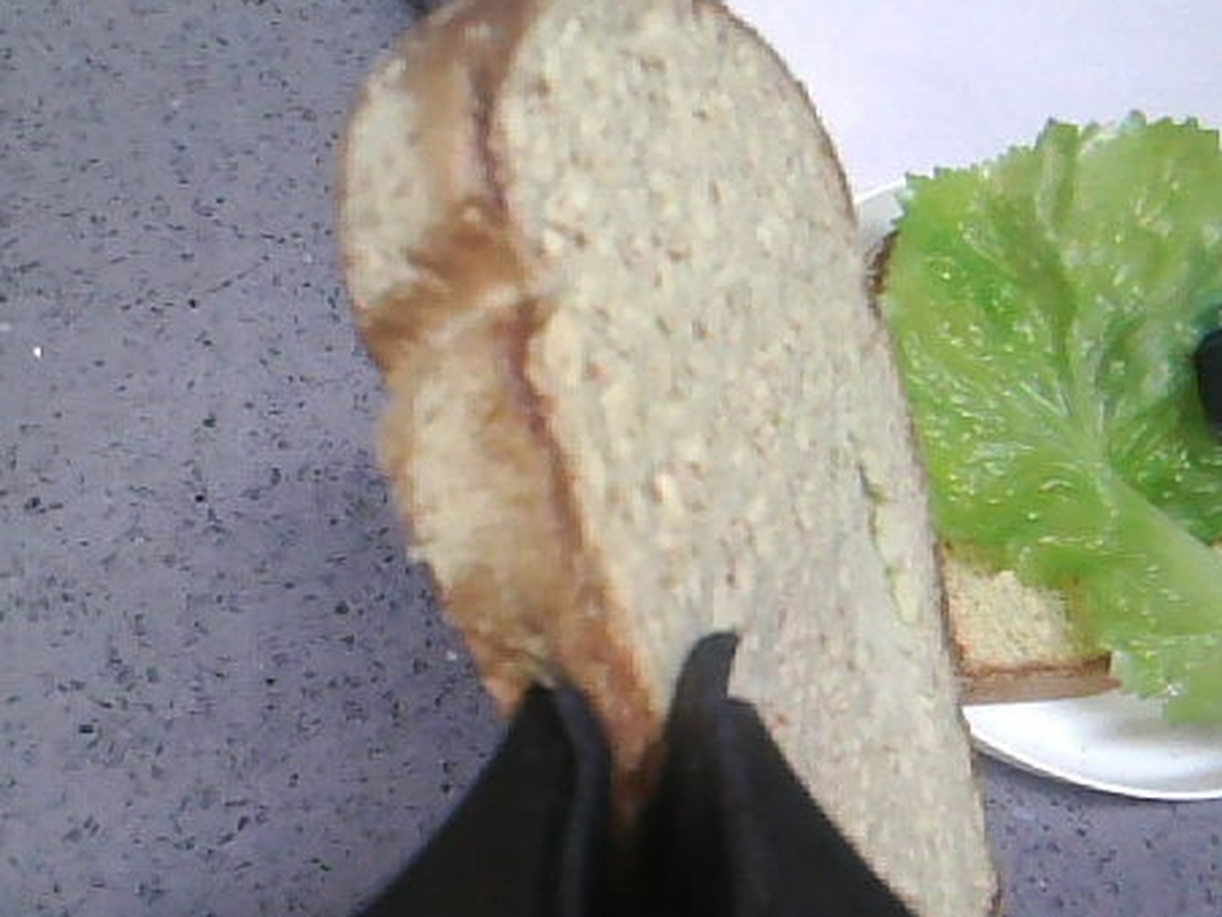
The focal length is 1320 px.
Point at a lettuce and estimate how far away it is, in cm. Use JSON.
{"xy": [1061, 274], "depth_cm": 32.8}
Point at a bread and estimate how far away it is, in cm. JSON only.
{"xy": [644, 439], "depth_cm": 12.5}
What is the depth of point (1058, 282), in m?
0.329
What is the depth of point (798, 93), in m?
0.177
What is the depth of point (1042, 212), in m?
0.331
